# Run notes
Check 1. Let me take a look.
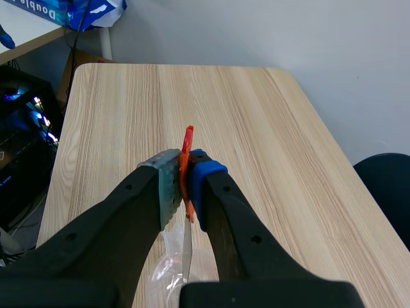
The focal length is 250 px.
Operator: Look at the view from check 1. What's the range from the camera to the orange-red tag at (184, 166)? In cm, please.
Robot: 12.3 cm
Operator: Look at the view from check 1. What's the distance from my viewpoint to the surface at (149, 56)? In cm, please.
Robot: 91.0 cm
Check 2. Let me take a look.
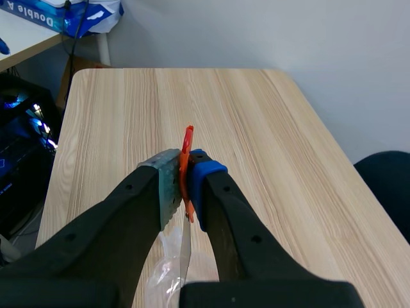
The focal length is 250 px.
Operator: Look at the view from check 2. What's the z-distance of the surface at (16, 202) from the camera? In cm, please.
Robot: 100.2 cm
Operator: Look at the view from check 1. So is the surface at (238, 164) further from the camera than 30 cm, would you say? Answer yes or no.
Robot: Yes
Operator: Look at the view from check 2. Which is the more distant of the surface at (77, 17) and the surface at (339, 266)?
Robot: The surface at (77, 17)
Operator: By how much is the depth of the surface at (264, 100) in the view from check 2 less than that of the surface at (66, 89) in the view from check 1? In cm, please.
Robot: 34.9 cm
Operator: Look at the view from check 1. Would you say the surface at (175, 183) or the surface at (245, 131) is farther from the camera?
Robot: The surface at (245, 131)
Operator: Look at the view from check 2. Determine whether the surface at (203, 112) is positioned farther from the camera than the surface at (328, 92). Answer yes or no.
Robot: No
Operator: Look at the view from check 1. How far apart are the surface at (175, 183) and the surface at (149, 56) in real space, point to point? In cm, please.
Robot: 89.3 cm
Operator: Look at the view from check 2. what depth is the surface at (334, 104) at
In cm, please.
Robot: 74.3 cm
